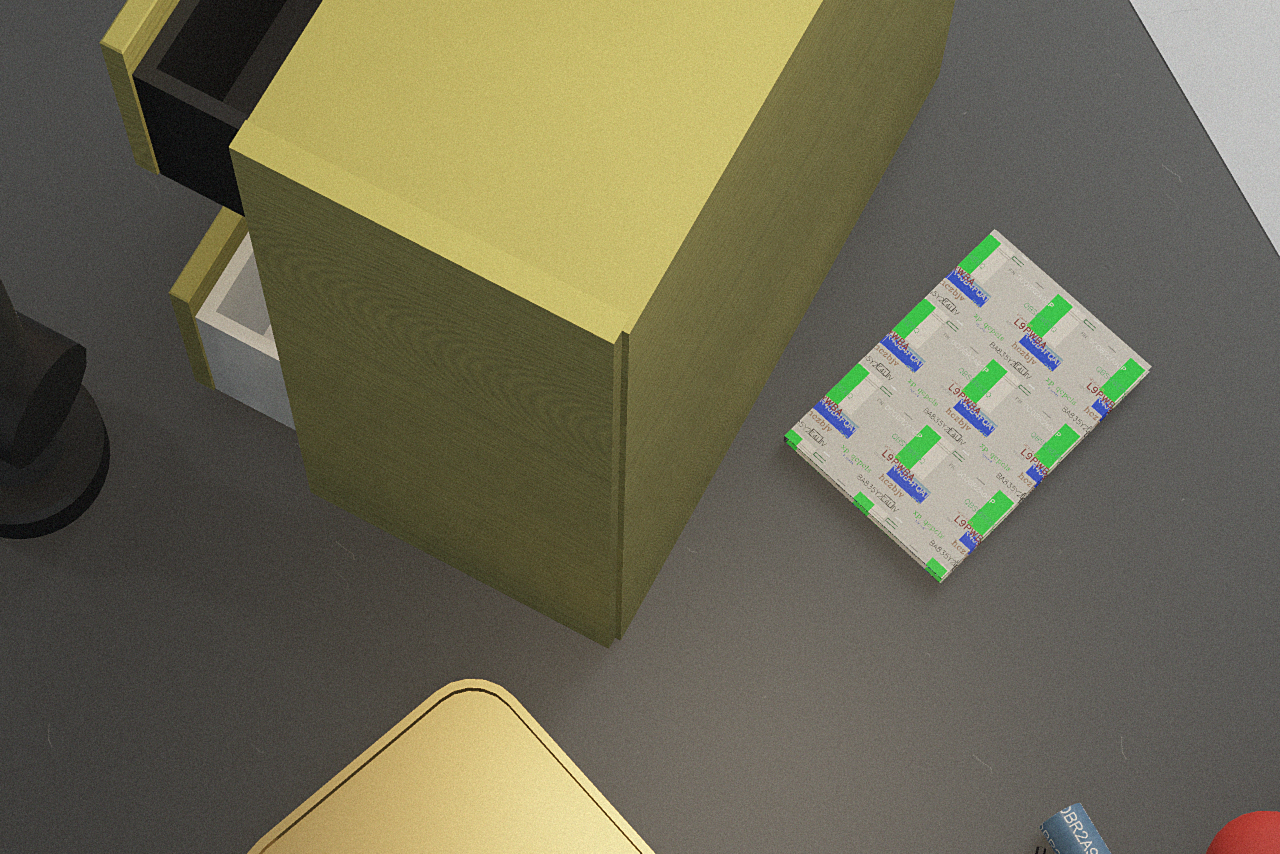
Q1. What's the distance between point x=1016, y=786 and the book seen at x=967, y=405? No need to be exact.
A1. 0.2 m.

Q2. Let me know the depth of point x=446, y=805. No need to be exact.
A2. 2.0 m.

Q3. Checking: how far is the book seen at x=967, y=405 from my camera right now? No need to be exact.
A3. 2.0 m.

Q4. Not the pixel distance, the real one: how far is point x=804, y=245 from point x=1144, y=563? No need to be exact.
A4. 0.3 m.

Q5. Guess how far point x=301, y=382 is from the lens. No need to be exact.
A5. 1.8 m.

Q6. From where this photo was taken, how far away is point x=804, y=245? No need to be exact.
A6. 1.9 m.

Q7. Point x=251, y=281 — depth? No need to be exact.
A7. 2.0 m.

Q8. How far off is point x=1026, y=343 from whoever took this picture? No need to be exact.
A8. 2.0 m.

